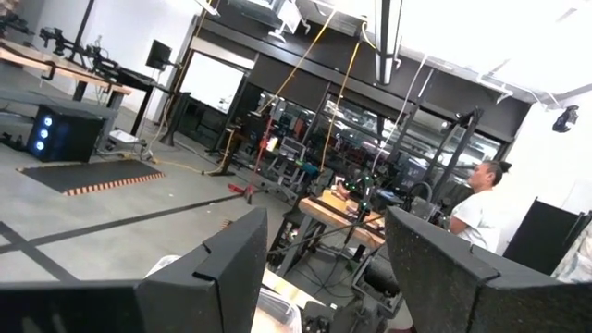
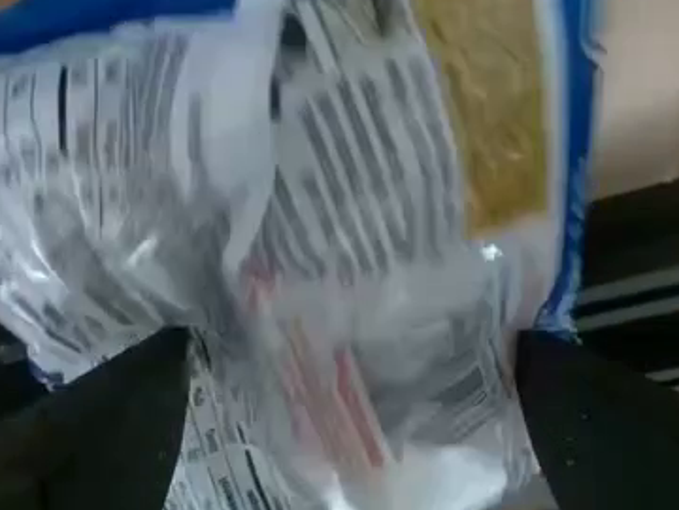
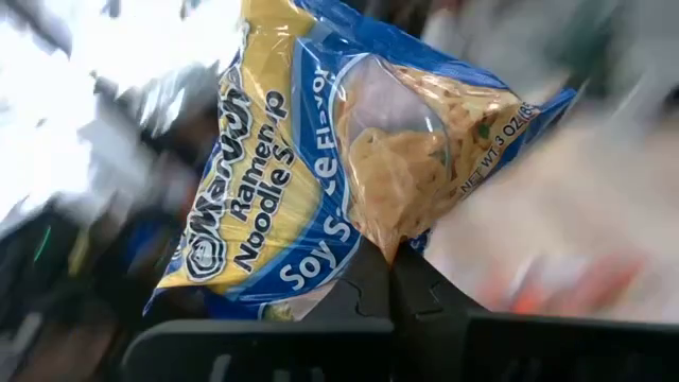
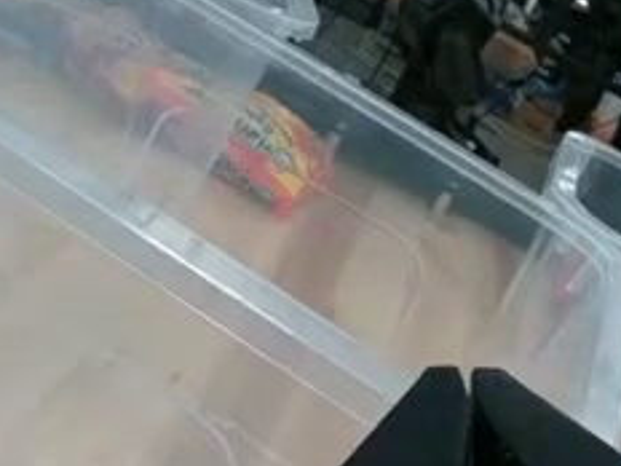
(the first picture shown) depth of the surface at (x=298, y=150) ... 4.44 metres
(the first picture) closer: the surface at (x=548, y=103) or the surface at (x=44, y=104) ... the surface at (x=44, y=104)
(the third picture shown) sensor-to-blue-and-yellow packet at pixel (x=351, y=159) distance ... 0.10 metres
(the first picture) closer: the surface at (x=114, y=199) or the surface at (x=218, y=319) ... the surface at (x=218, y=319)
